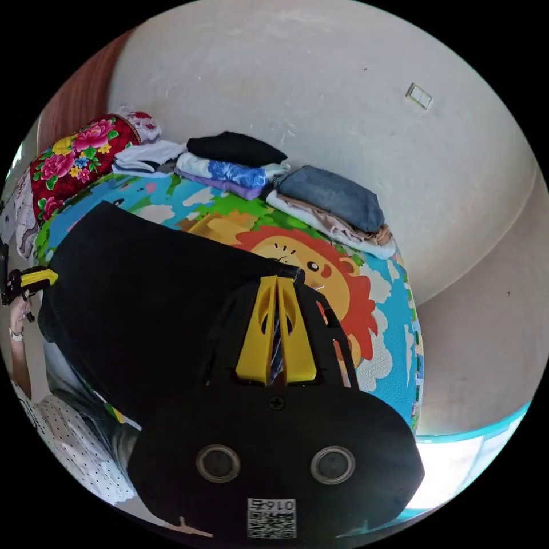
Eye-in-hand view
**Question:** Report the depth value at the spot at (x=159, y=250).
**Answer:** Roughly 11.8 inches.

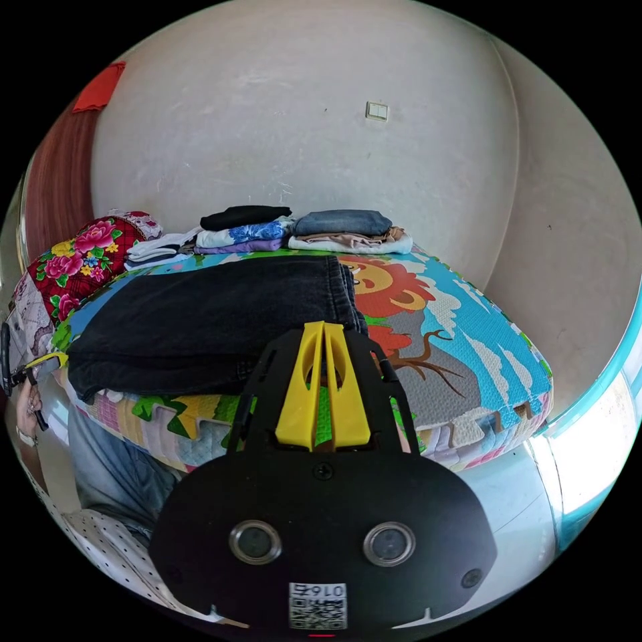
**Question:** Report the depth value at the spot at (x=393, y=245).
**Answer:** Roughly 30.5 inches.

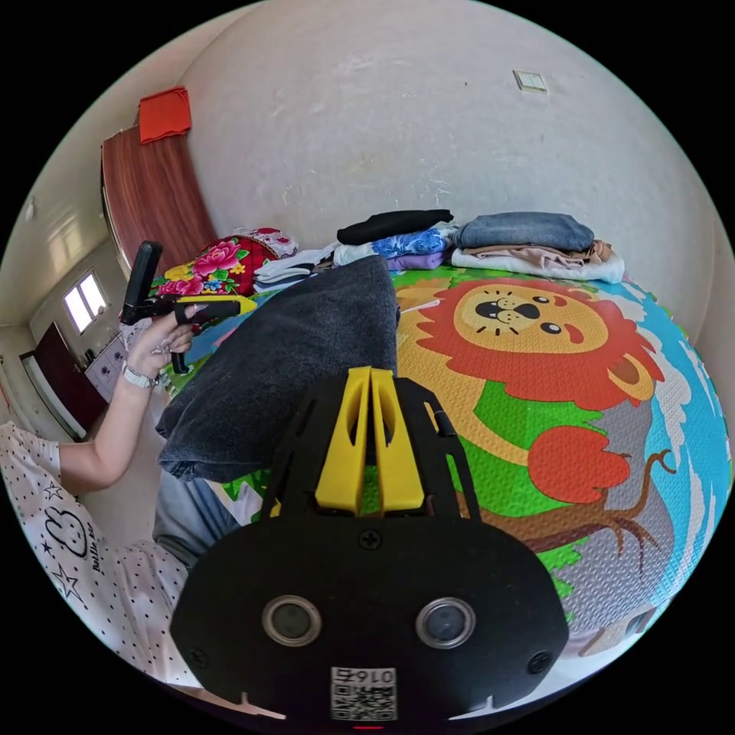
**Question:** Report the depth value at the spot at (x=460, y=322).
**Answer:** Roughly 14.8 inches.

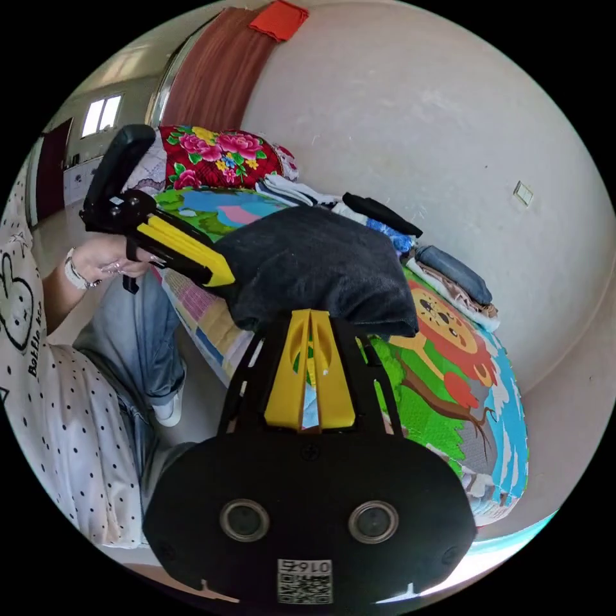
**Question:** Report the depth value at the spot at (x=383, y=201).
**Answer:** Roughly 42.8 inches.

